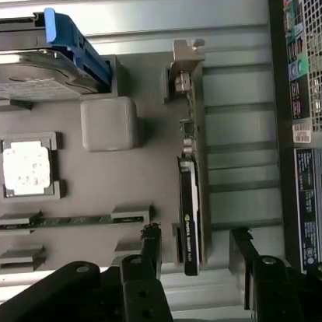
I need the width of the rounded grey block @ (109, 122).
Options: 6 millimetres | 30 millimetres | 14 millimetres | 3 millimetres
30 millimetres

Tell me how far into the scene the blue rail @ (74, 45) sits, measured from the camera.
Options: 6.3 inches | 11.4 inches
6.3 inches

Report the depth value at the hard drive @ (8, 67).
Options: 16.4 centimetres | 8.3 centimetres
16.4 centimetres

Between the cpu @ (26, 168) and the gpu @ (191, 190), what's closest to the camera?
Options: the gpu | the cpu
the gpu

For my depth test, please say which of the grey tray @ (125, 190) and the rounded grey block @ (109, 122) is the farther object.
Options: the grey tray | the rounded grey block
the grey tray

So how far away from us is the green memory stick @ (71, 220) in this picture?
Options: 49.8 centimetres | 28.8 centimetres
28.8 centimetres

